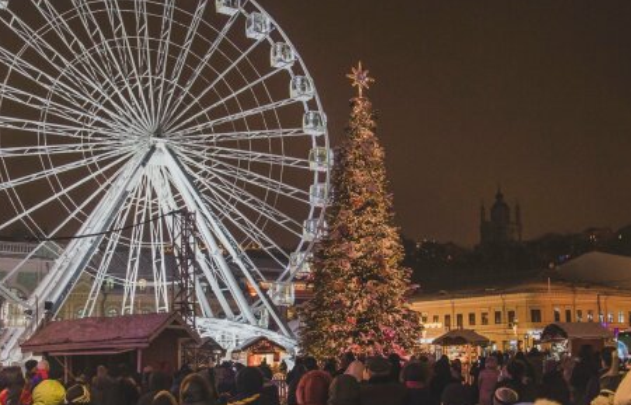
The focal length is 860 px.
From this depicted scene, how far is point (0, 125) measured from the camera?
95.4ft

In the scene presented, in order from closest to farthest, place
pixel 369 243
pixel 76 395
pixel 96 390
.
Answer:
pixel 76 395, pixel 96 390, pixel 369 243

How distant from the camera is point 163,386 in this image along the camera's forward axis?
415 inches

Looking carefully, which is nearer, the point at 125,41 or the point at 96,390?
the point at 96,390

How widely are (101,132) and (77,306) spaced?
3729cm

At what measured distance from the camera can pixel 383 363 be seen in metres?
9.07

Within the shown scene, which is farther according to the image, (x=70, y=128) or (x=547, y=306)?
(x=547, y=306)

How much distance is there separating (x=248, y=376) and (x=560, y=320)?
69601mm

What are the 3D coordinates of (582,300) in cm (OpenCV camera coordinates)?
(2488, 914, 7896)

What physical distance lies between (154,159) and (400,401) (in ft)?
78.3

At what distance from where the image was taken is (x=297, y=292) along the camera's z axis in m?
70.4

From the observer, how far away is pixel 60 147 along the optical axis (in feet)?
97.0

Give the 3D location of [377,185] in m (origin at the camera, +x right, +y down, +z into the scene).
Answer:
(2.01, -0.54, 27.54)

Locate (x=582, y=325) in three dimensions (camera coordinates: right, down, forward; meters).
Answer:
(11.05, 5.10, 35.03)

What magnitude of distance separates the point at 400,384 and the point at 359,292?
17.7 metres

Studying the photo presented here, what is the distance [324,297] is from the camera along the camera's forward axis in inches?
1066

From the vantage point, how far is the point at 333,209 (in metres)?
27.8

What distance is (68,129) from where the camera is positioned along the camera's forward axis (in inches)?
1169

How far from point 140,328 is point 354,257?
24.7 ft

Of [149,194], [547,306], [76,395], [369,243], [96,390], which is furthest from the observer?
[547,306]

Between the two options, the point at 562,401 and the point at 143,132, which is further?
the point at 143,132

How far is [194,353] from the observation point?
24156 mm

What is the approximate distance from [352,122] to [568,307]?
5521 cm
